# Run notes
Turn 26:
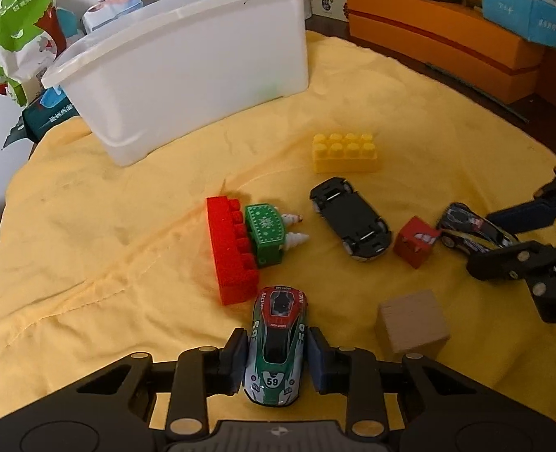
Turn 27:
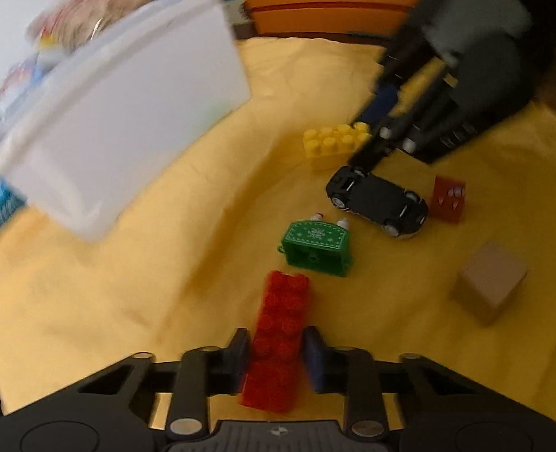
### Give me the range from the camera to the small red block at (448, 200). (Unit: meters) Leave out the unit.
0.153

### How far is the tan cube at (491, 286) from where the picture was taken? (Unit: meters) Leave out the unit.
0.111

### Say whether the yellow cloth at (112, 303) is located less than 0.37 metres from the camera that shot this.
yes

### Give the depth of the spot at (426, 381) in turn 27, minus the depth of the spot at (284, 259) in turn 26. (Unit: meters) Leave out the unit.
-0.115

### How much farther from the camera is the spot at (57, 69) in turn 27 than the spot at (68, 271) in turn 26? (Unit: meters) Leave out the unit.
0.040

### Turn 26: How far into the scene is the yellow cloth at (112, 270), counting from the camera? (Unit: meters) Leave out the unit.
0.200

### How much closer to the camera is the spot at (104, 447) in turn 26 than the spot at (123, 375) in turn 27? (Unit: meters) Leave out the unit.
0.034

